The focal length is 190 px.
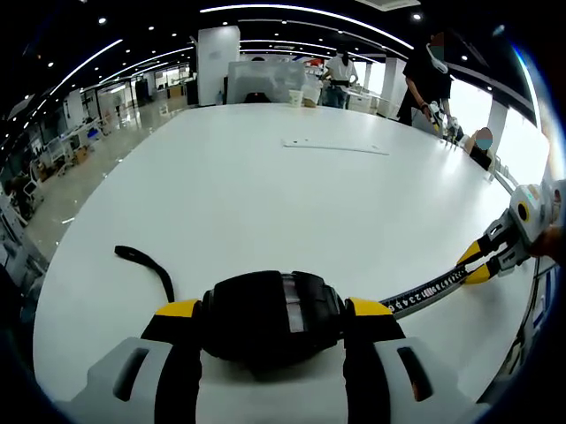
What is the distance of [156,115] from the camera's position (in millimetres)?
3416

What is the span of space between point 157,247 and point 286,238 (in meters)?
0.157

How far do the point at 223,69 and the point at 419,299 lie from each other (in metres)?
5.656

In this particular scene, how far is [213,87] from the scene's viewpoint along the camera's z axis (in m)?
4.002

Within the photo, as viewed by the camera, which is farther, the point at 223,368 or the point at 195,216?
the point at 195,216

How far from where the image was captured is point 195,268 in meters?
0.176

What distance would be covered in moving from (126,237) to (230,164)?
223mm

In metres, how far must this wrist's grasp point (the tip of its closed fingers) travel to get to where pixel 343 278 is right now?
0.088

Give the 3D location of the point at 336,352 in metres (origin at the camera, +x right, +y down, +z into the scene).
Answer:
(0.049, 0.118, 0.123)

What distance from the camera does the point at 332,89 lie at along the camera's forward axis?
2449 millimetres

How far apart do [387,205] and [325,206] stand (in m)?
0.113

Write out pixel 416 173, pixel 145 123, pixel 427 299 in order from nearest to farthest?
pixel 427 299 → pixel 416 173 → pixel 145 123

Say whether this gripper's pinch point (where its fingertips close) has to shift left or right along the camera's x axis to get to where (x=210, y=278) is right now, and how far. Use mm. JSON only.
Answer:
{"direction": "left", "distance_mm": 72}

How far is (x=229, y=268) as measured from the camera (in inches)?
7.12

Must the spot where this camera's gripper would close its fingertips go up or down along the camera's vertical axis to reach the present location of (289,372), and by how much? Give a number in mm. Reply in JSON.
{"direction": "down", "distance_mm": 68}

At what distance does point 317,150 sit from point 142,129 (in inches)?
169.86

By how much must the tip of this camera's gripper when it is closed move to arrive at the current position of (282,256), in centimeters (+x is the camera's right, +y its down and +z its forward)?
(0.0, -1.5, 7.9)

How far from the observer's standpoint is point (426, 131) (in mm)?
1000

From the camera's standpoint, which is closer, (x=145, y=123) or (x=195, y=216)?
(x=195, y=216)

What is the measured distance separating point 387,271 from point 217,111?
835 mm

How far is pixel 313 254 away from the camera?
198mm

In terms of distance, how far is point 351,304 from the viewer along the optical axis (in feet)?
0.310

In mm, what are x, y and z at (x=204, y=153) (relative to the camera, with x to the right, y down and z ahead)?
(-164, -137, 371)

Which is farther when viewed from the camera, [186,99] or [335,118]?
[186,99]

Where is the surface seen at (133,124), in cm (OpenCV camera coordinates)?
(-335.0, -209.8, 290.8)

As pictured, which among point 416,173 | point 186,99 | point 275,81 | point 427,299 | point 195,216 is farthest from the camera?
point 186,99

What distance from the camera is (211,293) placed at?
92mm
